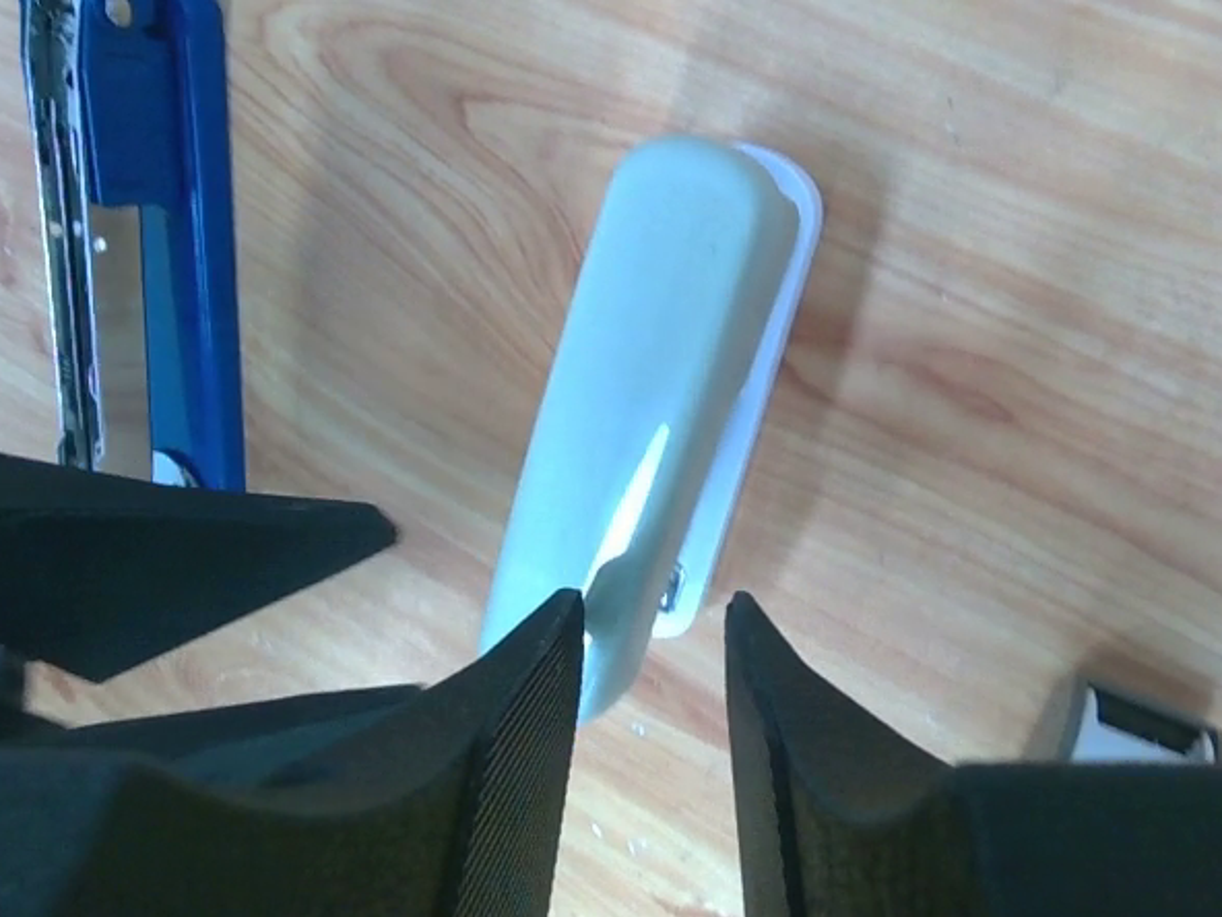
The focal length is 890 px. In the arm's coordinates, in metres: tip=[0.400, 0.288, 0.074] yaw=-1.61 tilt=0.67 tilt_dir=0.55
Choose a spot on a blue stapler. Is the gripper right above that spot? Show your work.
Blue stapler: at (126, 60)
Going straight down, the gripper lands at: (664, 596)
Error right in the image ≈ -0.138 m
Error up in the image ≈ 0.094 m
Image right, in the arm's axes = (cos(yaw), sin(yaw)) = (cos(-1.61), sin(-1.61)) = (-0.039, -0.999)
Image up, in the arm's axes = (-sin(yaw), cos(yaw)) = (0.999, -0.039)
Move = error right · image right + error up · image up = -0.138 · (-0.039, -0.999) + 0.094 · (0.999, -0.039) = (0.099, 0.134) m
Goal = tip + move = (0.400, 0.288) + (0.099, 0.134) = (0.499, 0.422) m
Distance to move = √(0.099² + 0.134²) = 0.167 m
Lined up (within 0.02 m)? 0.167 ≥ 0.02, so no
